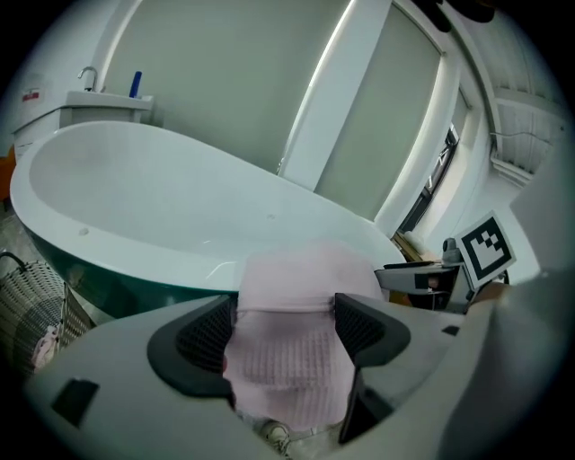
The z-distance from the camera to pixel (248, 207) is 69 cm.
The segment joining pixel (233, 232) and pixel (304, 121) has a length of 68 cm.
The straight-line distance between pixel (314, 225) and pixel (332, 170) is 43 cm.
